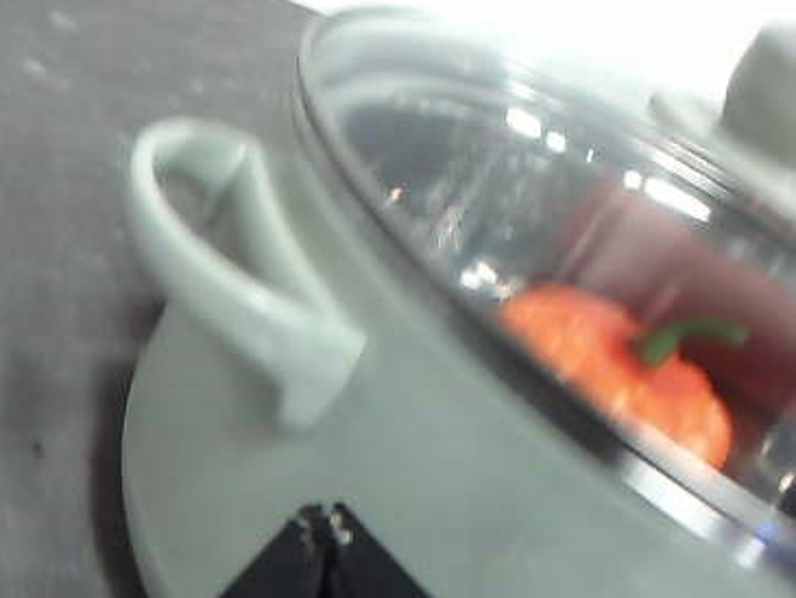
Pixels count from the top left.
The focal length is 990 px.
**Tap the steamer at (441, 509) on its side farthest from the orange pumpkin at (611, 356). Does it scoot left or right as the camera sees it?**
right

**If this photo were printed on thin paper and viewed from the front, which side would the orange pumpkin at (611, 356) be on, left or right?**
right

**If the camera were focused on the orange pumpkin at (611, 356), would switching to the steamer at (441, 509) mean focusing nearer?**
yes

